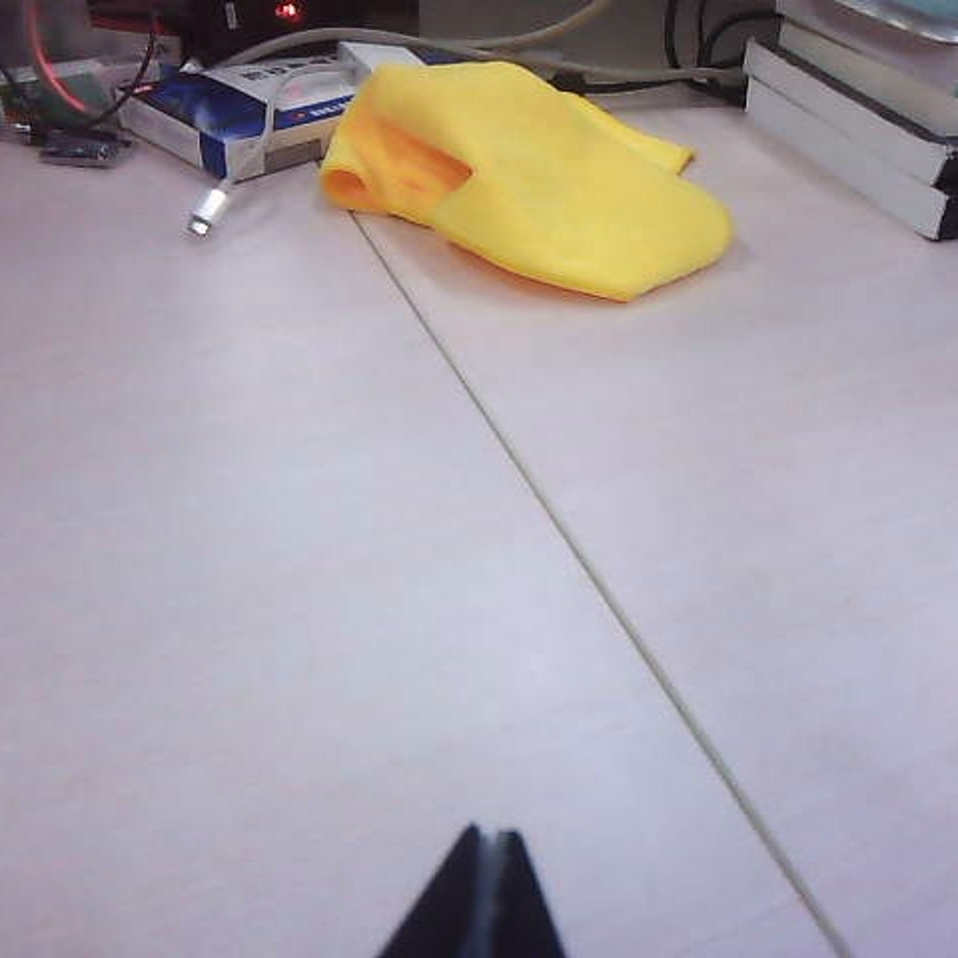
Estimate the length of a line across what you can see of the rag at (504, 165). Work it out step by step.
Real size ≈ 21.5 cm
Endpoints: (349, 104), (724, 253)
Apparent size = √((724 − 349)² + (253 − 104)²) = 404 px
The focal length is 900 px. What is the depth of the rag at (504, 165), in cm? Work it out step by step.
Distance from the camera = focal length × real size ÷ apparent size = 900 × 21.5 ÷ 404 = 47.9 cm
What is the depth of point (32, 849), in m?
0.214
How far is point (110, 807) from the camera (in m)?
0.224
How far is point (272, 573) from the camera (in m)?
0.286
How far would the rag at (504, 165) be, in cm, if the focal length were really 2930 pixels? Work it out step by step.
Distance from the camera = focal length × real size ÷ apparent size = 2930 × 21.5 ÷ 404 = 155.9 cm
